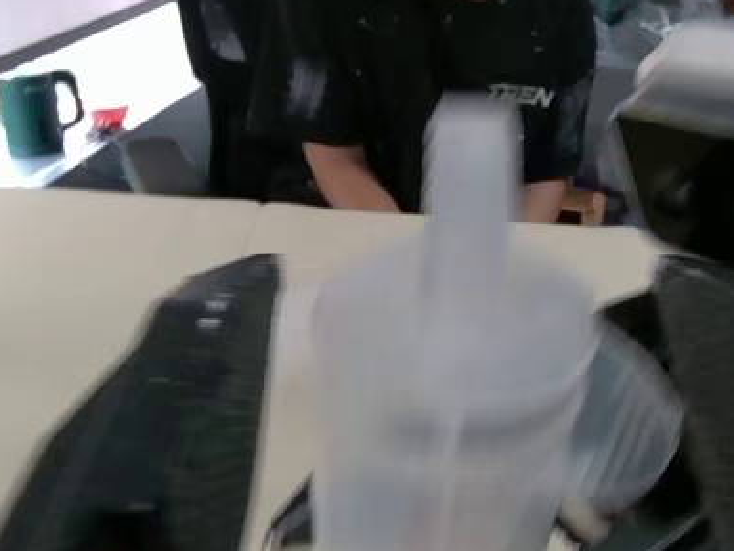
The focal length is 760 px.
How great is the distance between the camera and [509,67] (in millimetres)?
888

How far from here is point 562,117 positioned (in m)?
0.92

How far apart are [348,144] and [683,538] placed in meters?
0.82

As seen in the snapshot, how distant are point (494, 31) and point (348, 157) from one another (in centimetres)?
23.0

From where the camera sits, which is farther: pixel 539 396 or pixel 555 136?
pixel 555 136

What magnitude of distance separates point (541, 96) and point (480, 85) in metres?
0.08

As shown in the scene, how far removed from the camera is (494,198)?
0.11m

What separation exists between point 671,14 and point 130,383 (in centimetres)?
166.2

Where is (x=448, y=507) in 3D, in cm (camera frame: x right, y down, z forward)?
(1.1, 3.1, 10.1)

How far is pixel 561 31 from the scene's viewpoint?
0.89 metres

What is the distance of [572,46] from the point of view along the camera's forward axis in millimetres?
901

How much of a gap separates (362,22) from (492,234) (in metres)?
0.81

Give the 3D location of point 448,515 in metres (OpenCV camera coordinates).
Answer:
(0.011, 0.032, 0.102)

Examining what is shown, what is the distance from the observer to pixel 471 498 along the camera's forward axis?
0.331 feet

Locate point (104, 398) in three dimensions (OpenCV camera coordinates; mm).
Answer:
(-24, 11, 71)

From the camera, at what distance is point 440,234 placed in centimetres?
10.3

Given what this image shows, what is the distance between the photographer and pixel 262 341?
3.84 inches

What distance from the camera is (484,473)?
0.10m

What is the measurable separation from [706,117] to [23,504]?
128mm
